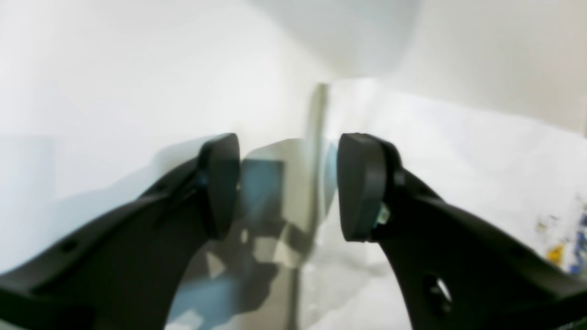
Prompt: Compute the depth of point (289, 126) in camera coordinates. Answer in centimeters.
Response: That's 13.1 centimeters.

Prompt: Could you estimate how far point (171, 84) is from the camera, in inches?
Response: I'd estimate 4.2 inches.

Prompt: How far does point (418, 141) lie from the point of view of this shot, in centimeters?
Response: 17.2 centimeters from the camera.

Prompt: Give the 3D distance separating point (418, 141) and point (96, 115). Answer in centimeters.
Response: Estimated: 17.9 centimeters.

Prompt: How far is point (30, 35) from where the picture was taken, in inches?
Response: About 3.4 inches from the camera.

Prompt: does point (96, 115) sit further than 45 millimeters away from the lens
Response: Yes.

